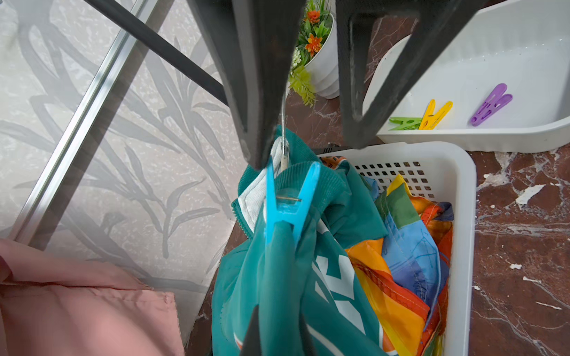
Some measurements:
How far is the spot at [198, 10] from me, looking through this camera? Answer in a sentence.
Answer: From the viewpoint of this photo, the spot at [198, 10] is 8.1cm away.
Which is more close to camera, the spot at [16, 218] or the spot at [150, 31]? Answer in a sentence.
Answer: In this photo, of the spot at [16, 218] and the spot at [150, 31], the one closer to the camera is the spot at [150, 31].
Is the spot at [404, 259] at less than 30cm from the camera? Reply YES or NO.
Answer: YES
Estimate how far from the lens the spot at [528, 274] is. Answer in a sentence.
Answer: The image puts the spot at [528, 274] at a depth of 22.4cm.
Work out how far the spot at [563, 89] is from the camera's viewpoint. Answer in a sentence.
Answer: In camera coordinates, the spot at [563, 89] has a depth of 26.1cm.
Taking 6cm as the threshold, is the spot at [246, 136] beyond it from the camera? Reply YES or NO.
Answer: YES
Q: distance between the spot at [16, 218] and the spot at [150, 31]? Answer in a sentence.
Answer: Measured in 3D, the distance from the spot at [16, 218] to the spot at [150, 31] is 42.2cm.
